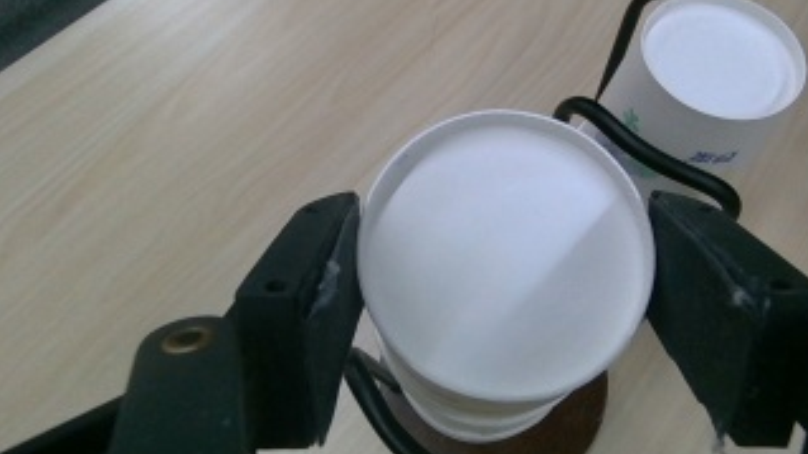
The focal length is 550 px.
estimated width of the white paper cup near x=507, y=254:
0.05 metres.
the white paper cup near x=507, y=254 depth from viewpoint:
0.09 metres.
